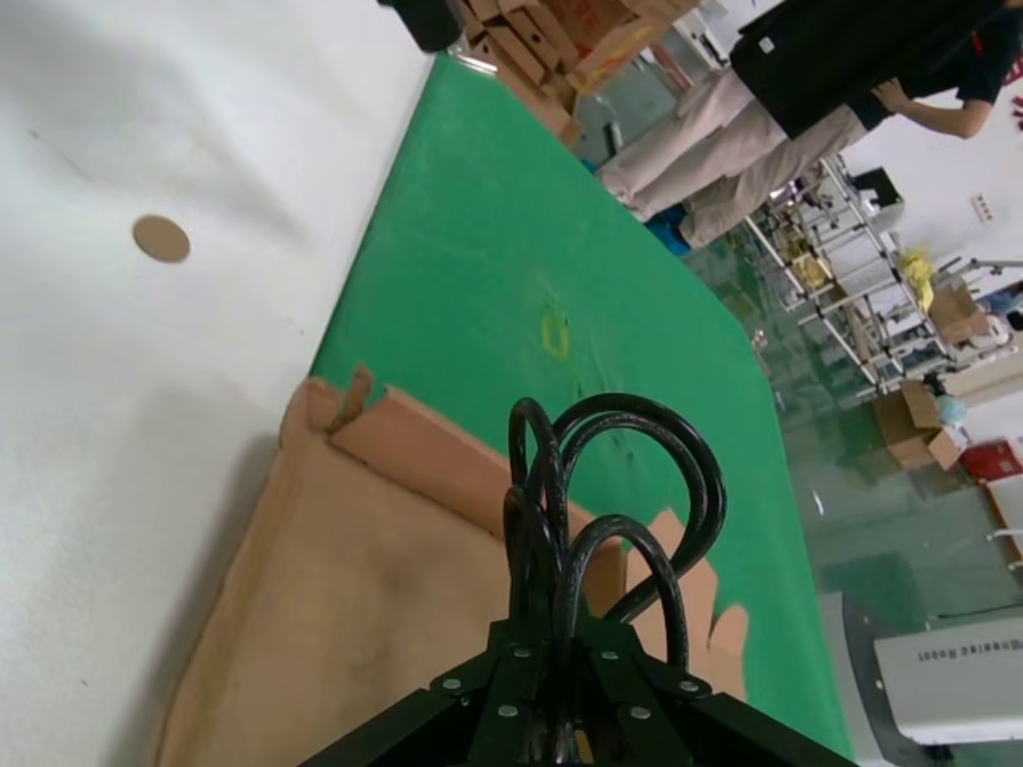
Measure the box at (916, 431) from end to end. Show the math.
Actual span ≈ 60.1 cm
Opposite edges: (890, 393), (937, 462)
Span in the image = √((937 - 890)² + (462 - 393)²) = 83 px
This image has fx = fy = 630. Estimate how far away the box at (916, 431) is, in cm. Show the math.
Depth = focal length × actual span / span in the image = 630 × 60.1 / 83 = 456.2 cm
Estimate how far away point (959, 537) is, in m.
4.933
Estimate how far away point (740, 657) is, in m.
0.508
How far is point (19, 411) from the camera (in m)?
0.230
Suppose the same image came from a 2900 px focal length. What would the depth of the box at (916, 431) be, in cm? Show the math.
Depth = focal length × actual span / span in the image = 2900 × 60.1 / 83 = 2099.9 cm
